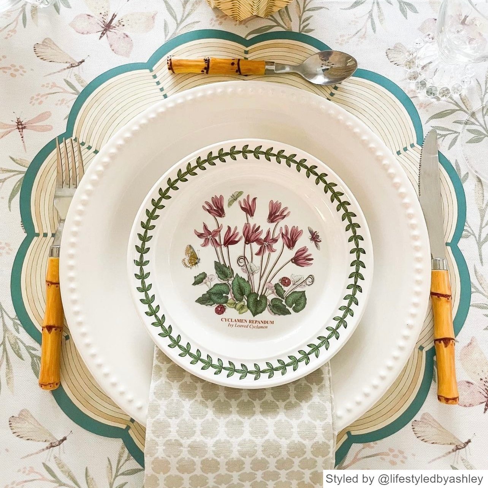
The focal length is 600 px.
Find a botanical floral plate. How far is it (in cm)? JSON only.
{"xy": [251, 264], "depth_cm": 48.3}
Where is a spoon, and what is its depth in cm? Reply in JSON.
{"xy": [306, 70], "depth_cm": 51.2}
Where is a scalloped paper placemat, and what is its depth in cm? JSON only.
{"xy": [161, 85], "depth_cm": 52.1}
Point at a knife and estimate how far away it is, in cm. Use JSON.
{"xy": [438, 271], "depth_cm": 49.4}
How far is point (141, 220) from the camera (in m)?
0.467
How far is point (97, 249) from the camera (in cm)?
48.2
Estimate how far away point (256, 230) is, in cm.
48.6
